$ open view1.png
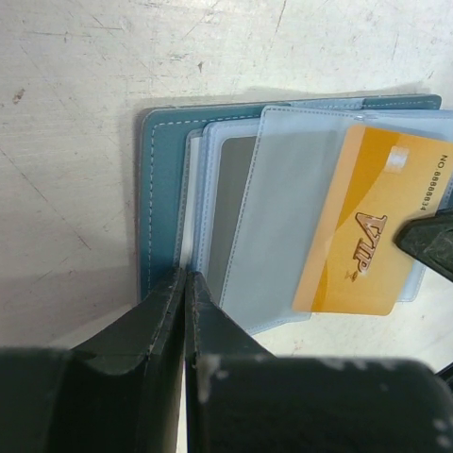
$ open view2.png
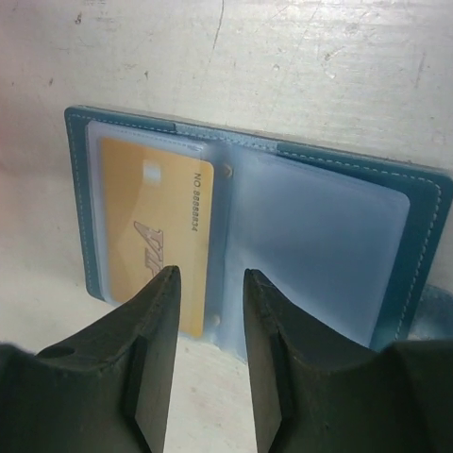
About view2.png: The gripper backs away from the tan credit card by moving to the right.
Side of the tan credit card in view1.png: right.
